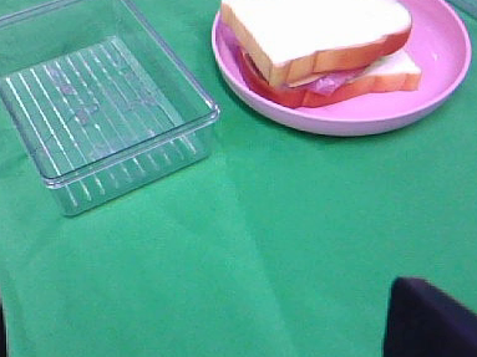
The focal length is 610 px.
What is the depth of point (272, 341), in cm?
37.3
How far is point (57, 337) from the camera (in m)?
0.38
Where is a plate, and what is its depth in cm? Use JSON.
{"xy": [437, 46], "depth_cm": 52.6}
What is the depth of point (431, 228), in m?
0.42
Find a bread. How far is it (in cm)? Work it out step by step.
Location: (299, 34)
Edges: (241, 43), (410, 19)
Size in the image = √((410 - 241)² + (43 - 19)²) = 171 px
Physical size ≈ 13.5 cm
Distance from the camera = focal length × physical size / size in the image = 610 × 13.5 / 171 = 48.2 cm
